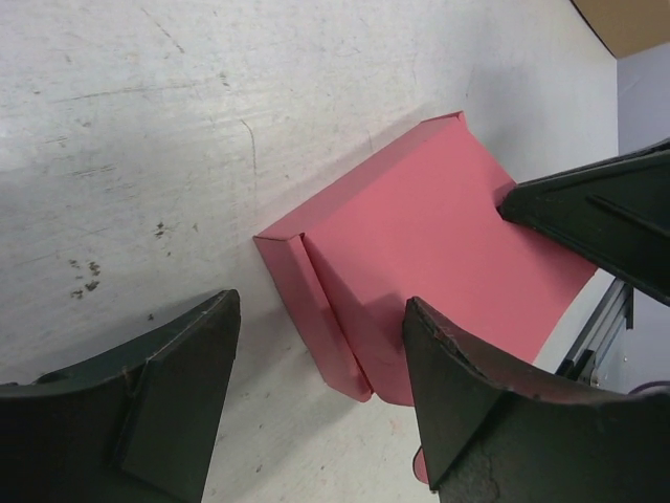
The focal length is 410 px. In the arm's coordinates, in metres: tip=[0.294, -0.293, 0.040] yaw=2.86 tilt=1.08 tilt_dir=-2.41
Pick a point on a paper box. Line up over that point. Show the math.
Paper box: at (408, 225)
Going straight down, the gripper lands at: (309, 301)
Offset right in the image ≈ 0.042 m
Offset up in the image ≈ 0.029 m
Image right, in the arm's axes = (cos(yaw), sin(yaw)) = (cos(2.86), sin(2.86)) = (-0.961, 0.278)
Image up, in the arm's axes = (-sin(yaw), cos(yaw)) = (-0.278, -0.961)
Move = offset right × image right + offset up × image up = 0.042 × (-0.961, 0.278) + 0.029 × (-0.278, -0.961) = (-0.048, -0.016) m
Target = tip + move = (0.294, -0.293) + (-0.048, -0.016) = (0.246, -0.309) m
Length of the move = √((-0.048)² + (-0.016)²) = 0.051 m
Lined up before the move (within 0.02 m)? 0.051 ≥ 0.02, so no
